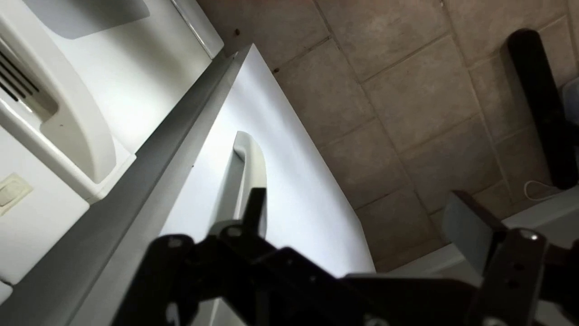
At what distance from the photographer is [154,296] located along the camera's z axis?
0.09 metres

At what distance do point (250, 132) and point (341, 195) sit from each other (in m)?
0.59

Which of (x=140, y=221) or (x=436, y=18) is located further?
(x=436, y=18)

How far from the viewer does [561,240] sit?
3.734 ft

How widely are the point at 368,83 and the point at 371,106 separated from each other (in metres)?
0.08

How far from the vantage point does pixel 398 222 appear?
1.27 metres

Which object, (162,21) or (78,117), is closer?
(78,117)

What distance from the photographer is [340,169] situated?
115.6 centimetres

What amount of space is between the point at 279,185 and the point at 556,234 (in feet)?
3.82

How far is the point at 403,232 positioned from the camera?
4.253 ft

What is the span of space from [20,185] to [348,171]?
1.00 meters

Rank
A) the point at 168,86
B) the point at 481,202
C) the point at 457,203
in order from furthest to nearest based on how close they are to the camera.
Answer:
the point at 481,202 > the point at 168,86 > the point at 457,203

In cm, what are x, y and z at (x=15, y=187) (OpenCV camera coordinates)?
(-19.3, 1.6, 23.2)

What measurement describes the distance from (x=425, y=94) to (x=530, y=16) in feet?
1.11

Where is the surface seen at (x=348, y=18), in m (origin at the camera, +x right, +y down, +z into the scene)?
(0.157, -0.404, 0.921)

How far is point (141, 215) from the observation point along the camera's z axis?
0.28 meters

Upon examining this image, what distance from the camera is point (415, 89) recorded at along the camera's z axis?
1.03m

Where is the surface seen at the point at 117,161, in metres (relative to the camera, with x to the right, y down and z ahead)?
(-0.170, -0.002, 0.323)

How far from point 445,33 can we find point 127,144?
3.039 feet

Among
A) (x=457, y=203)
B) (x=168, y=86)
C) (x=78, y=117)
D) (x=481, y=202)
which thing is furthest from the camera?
(x=481, y=202)

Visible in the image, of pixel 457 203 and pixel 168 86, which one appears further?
pixel 168 86

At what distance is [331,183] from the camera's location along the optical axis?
38.01 inches

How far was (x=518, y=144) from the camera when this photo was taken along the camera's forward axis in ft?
3.70
